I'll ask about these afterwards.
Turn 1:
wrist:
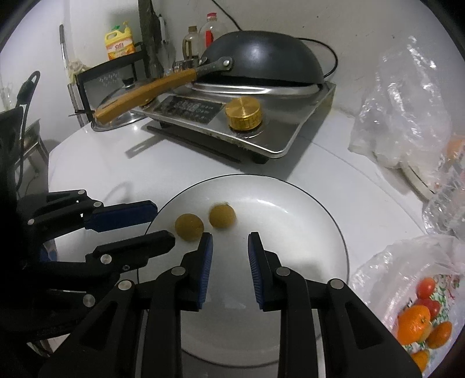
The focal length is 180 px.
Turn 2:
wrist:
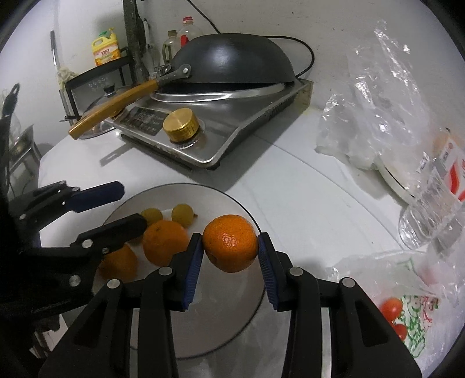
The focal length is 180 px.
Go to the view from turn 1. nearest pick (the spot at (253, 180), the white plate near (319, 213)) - the white plate near (319, 213)
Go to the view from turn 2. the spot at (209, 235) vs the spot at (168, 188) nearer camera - the spot at (209, 235)
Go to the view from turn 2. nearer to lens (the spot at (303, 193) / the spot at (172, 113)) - the spot at (172, 113)
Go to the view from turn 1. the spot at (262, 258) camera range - 9 centimeters
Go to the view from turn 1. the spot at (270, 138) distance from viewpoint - 18 centimeters
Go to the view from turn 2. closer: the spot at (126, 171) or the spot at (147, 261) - the spot at (147, 261)
